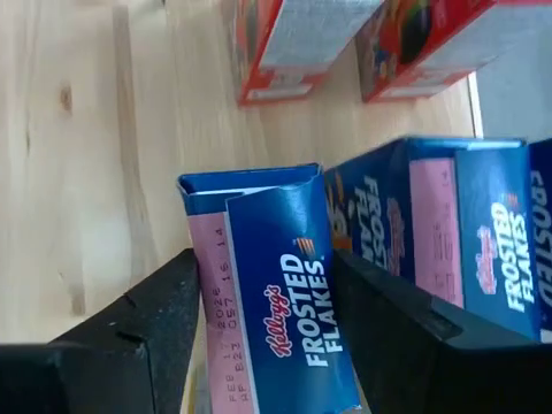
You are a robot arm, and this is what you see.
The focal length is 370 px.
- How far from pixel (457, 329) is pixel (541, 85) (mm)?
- 1555 mm
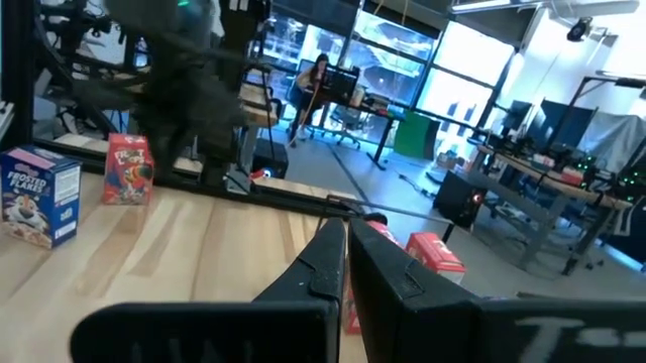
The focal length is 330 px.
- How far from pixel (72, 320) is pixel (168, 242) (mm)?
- 182 mm
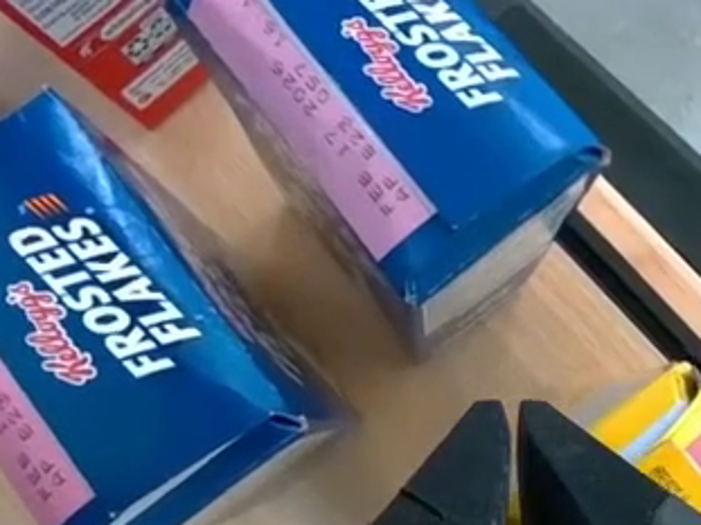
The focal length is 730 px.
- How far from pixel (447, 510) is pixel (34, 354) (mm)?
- 74 mm
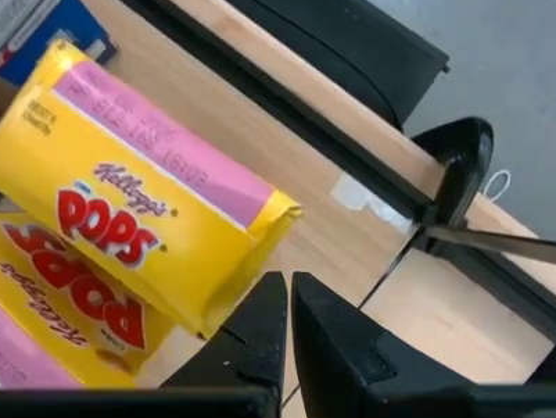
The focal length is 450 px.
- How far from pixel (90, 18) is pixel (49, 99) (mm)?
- 99 mm
